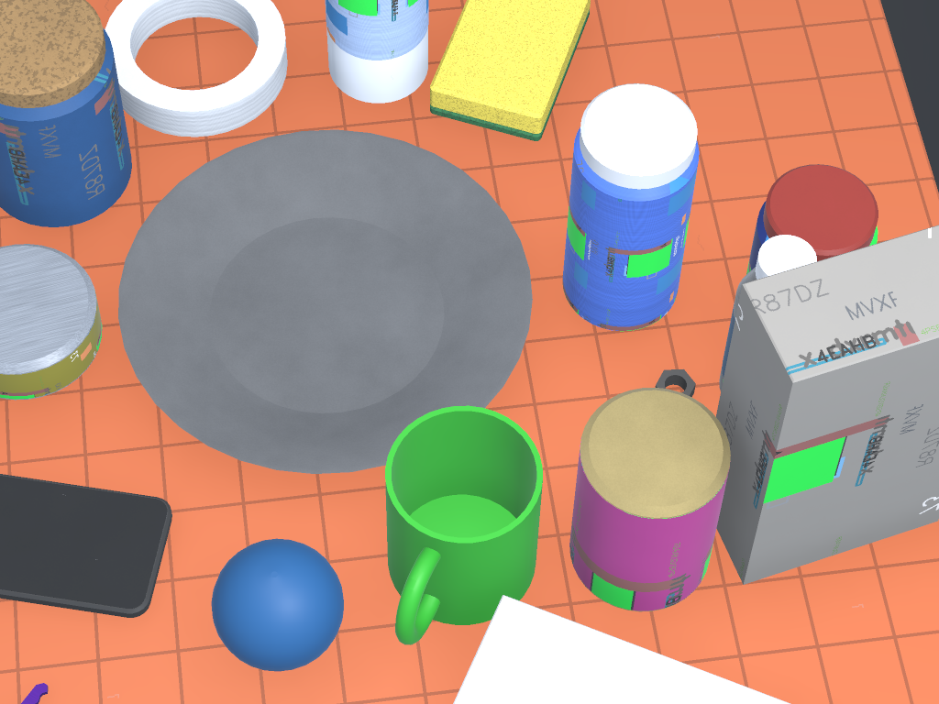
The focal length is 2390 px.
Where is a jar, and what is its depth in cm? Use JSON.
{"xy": [629, 206], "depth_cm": 123.4}
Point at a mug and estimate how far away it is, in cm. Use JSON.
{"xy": [460, 498], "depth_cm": 127.6}
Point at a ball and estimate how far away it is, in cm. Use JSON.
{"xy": [277, 605], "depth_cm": 117.5}
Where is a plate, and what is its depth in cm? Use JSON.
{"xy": [322, 299], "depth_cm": 134.3}
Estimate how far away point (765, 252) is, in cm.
122.1
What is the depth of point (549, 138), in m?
1.412
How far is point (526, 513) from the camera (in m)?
1.173
